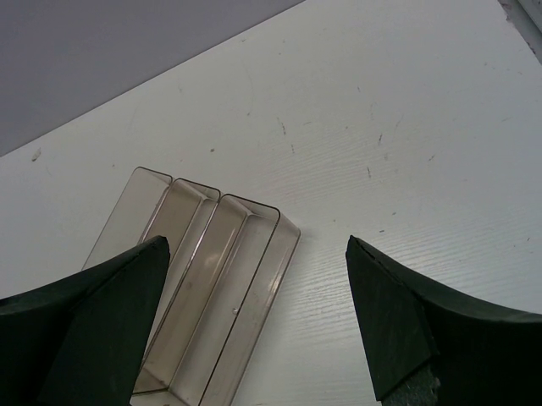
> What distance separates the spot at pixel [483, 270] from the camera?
28.4 centimetres
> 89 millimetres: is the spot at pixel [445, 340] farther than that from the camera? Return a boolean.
false
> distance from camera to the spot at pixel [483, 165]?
31.6 centimetres
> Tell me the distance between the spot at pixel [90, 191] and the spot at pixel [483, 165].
57.7 centimetres
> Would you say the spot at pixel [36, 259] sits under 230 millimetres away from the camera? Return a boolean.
false
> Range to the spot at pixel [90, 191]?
57.1 centimetres
